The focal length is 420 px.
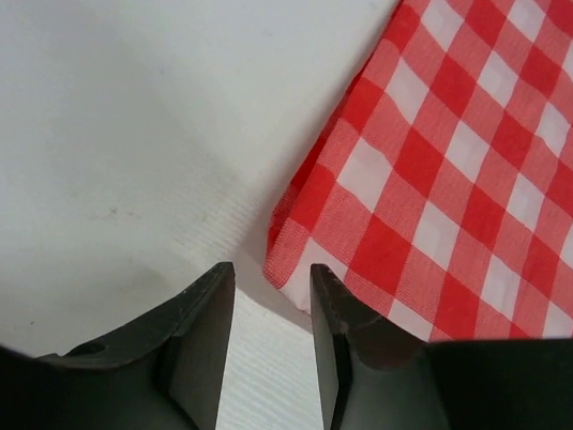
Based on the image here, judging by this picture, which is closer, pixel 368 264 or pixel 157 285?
pixel 157 285

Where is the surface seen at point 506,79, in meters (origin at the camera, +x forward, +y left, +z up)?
(0.284, -0.150, 0.093)

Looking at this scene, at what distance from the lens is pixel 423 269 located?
0.225 m

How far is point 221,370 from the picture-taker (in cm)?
12.5

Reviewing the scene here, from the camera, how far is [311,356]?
21.0cm

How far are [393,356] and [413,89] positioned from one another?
21.4cm

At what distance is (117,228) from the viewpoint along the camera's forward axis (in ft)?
0.606

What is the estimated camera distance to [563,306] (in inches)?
10.67

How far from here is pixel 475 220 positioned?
0.253 metres

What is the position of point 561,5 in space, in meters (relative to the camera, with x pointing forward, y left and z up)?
(0.319, -0.212, 0.161)

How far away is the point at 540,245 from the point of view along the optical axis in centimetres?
27.3

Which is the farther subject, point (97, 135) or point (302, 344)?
point (302, 344)

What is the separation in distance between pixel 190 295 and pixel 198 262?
0.292ft

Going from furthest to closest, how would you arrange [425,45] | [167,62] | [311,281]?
[425,45] → [167,62] → [311,281]

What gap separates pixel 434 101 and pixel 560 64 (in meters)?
0.132

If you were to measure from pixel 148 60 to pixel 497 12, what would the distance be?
0.241 meters

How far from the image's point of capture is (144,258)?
0.187 meters

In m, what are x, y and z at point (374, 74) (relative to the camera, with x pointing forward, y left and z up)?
(0.236, -0.049, 0.079)

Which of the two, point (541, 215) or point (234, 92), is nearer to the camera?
point (234, 92)

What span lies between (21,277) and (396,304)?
0.169 meters

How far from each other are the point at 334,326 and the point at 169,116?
147 millimetres

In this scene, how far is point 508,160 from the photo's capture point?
0.898 feet

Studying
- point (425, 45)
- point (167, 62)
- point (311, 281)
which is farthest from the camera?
point (425, 45)
